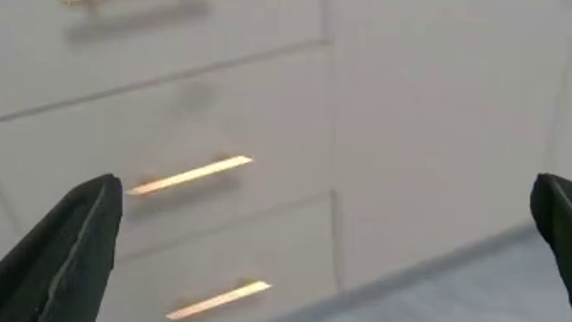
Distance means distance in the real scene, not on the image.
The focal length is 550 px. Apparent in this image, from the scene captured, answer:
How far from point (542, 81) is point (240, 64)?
21.17 inches

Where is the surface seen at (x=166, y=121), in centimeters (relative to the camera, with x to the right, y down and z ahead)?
(-14.4, -4.6, 66.4)

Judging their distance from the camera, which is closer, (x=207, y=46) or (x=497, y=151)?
(x=207, y=46)

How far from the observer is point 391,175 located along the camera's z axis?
0.88m

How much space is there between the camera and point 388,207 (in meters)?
0.91

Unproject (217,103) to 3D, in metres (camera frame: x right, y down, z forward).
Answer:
(-0.085, -0.070, 0.682)

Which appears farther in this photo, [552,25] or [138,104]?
[552,25]

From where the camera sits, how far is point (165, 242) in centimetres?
75.3

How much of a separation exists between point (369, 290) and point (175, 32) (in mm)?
595

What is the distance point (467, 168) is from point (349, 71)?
33.5cm

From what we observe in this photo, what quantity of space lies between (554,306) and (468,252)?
17.9 cm

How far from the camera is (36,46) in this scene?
0.56m

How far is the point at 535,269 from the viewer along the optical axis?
39.14 inches

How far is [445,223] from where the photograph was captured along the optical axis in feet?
3.30

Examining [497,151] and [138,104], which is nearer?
[138,104]

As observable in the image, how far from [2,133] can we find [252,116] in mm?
289

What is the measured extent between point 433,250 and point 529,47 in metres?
0.40

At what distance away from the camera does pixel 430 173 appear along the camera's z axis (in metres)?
0.91

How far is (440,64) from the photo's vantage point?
80.6 centimetres

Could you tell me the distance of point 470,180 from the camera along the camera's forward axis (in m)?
0.97

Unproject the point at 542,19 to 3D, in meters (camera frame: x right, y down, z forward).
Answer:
(0.389, -0.214, 0.842)
